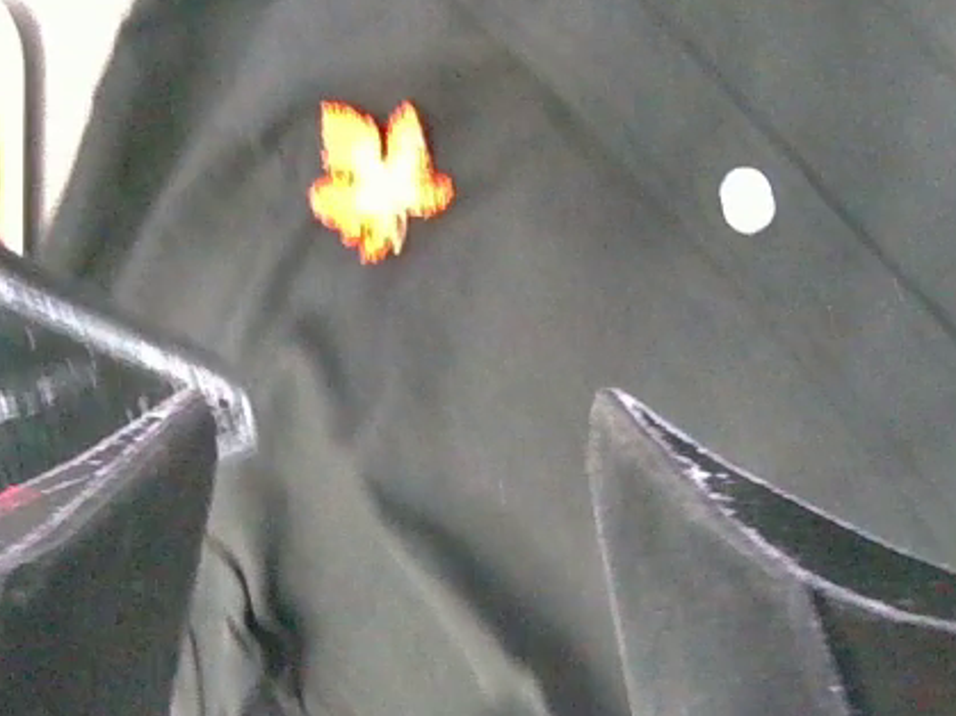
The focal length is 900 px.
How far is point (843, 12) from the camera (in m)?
0.200
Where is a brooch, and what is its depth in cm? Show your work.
Position in the image: (382, 179)
Opposite edges: (335, 101), (403, 240)
Size in the image = √((403 - 335)² + (240 - 101)²) = 155 px
Physical size ≈ 5.0 cm
Distance = focal length × physical size / size in the image = 900 × 5.0 / 155 = 29.0 cm
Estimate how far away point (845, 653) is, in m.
0.063
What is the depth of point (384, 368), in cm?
26.8
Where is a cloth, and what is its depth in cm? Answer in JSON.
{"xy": [790, 30], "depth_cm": 20.6}
